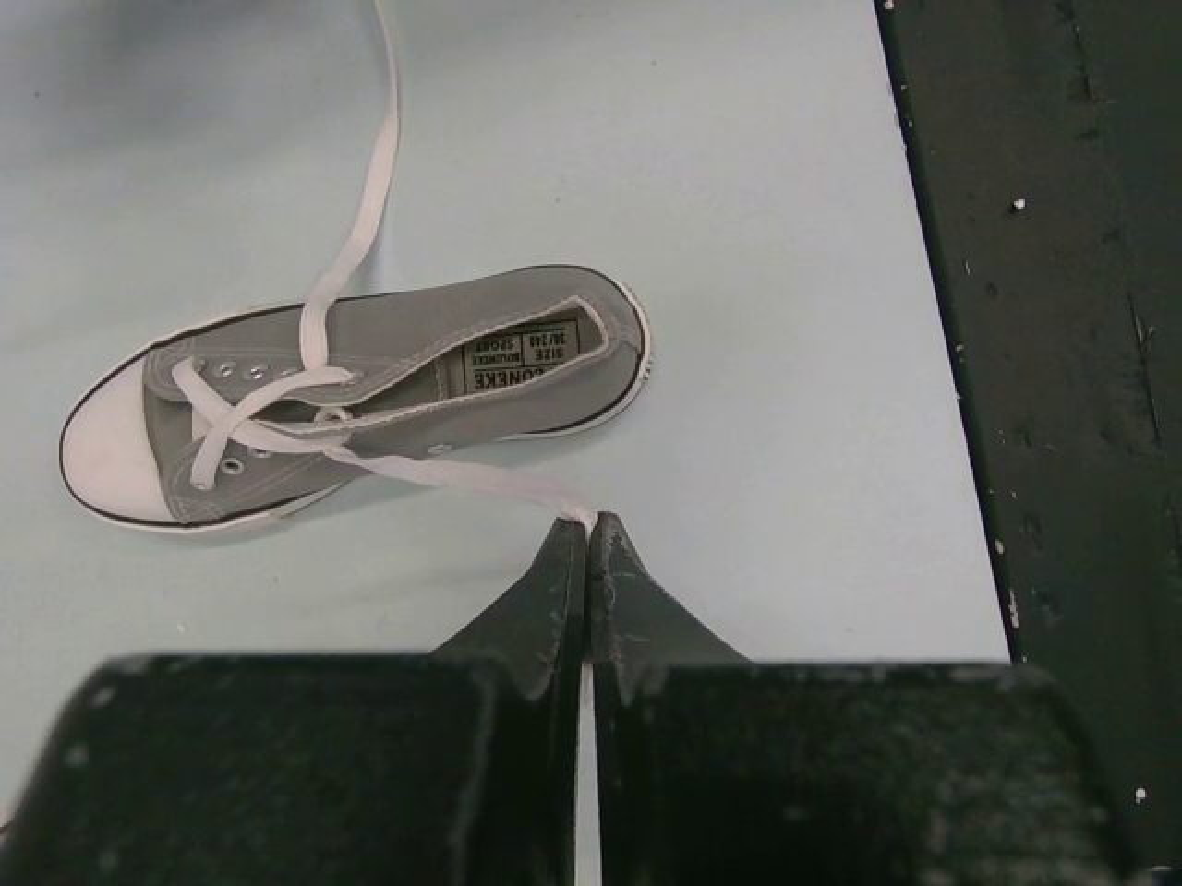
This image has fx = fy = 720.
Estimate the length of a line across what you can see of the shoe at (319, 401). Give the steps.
True size ≈ 24.0 cm
Opposite edges: (68, 416), (642, 384)
Size in the image = √((642 - 68)² + (416 - 384)²) = 575 px
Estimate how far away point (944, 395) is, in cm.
27.5
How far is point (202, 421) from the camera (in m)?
0.281
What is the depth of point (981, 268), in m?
0.269
